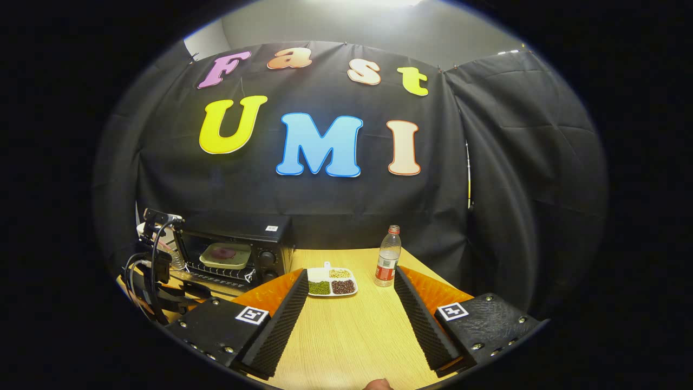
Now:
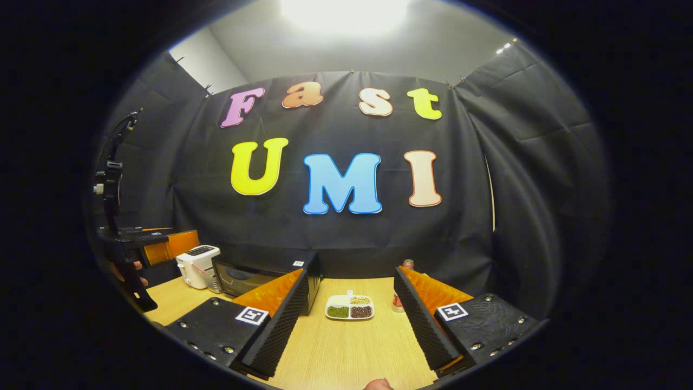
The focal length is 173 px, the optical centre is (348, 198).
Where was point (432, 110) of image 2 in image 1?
[419, 87]
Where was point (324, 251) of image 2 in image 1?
[296, 216]
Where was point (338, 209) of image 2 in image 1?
[314, 170]
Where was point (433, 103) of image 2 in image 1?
[421, 81]
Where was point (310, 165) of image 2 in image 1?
[288, 123]
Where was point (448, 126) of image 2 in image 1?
[433, 104]
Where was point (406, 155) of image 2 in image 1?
[389, 123]
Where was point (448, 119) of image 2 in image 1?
[433, 98]
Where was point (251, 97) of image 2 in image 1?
[235, 60]
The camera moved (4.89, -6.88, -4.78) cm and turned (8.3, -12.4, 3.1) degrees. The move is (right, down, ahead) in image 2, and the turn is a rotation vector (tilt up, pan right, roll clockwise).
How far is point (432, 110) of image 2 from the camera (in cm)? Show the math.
Match in image 1: (419, 87)
Lens distortion: too large to triangulate
Depth by eye ≈ 74.0 cm
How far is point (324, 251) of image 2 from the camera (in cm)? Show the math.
Match in image 1: (296, 216)
Lens distortion: too large to triangulate
Depth by eye ≈ 68.7 cm
